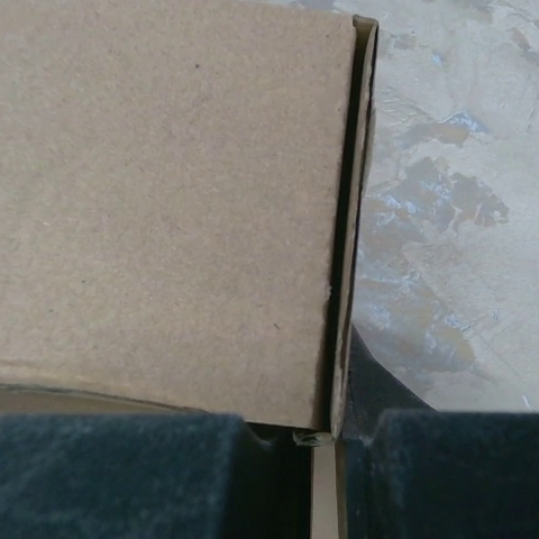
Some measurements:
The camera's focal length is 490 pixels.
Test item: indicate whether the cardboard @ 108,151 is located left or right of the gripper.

Left

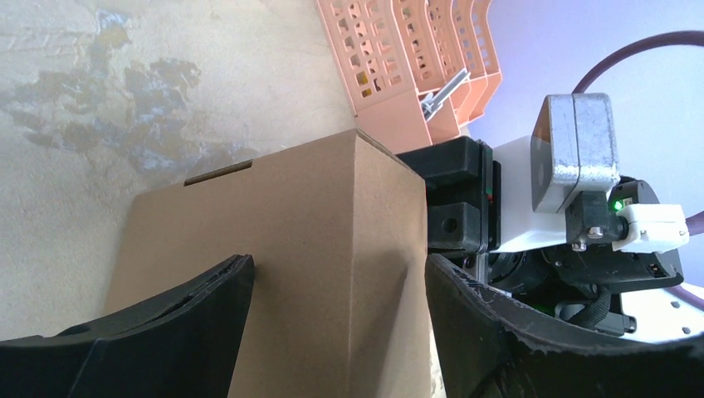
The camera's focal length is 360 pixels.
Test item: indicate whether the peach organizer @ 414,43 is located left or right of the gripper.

Right

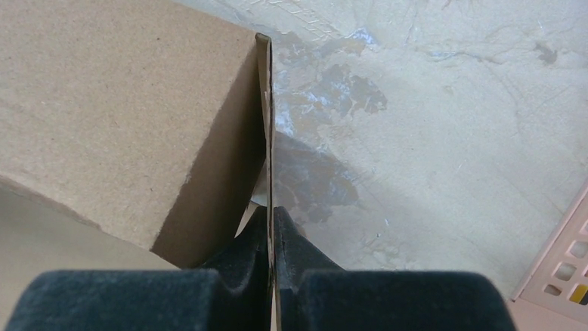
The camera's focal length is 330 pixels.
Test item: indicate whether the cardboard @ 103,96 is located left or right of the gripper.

Left

